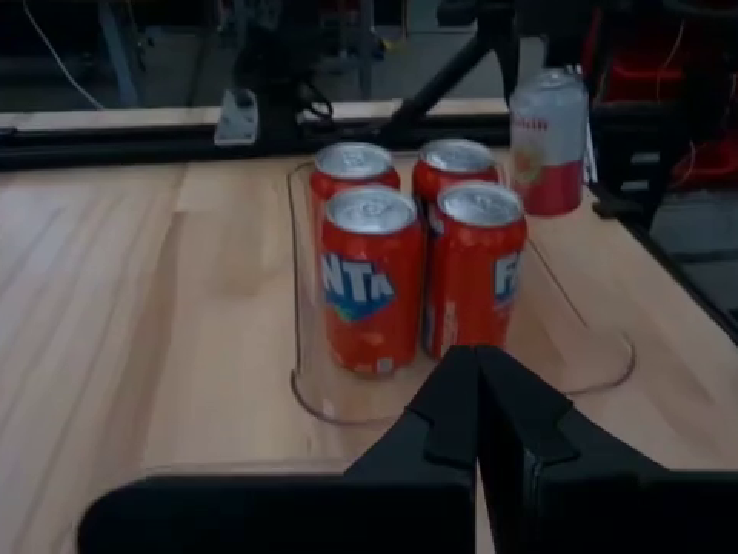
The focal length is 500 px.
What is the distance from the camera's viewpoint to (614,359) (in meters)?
0.369

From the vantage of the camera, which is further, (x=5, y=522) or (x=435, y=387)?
(x=5, y=522)

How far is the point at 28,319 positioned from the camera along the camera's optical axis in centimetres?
41.8

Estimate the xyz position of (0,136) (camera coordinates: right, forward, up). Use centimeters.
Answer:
(-44.8, 65.6, 17.2)

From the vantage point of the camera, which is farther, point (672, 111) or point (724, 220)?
point (724, 220)

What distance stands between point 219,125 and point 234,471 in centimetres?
48.6

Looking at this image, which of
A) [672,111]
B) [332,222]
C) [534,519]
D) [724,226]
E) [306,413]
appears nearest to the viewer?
[534,519]

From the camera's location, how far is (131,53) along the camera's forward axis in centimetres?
239.8

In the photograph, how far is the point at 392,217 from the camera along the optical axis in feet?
0.949

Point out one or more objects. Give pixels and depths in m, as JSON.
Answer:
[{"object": "can", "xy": [548, 142], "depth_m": 0.416}]

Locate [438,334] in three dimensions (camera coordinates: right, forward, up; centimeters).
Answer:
(4.8, 33.7, -3.9)

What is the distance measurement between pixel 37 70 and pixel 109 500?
4.094 m

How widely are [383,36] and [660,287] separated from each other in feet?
12.968

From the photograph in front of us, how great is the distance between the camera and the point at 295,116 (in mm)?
635

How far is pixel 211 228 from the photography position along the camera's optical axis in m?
0.518

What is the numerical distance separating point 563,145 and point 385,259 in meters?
0.231

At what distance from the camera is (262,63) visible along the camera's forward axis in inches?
22.49

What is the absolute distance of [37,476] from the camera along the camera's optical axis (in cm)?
31.1
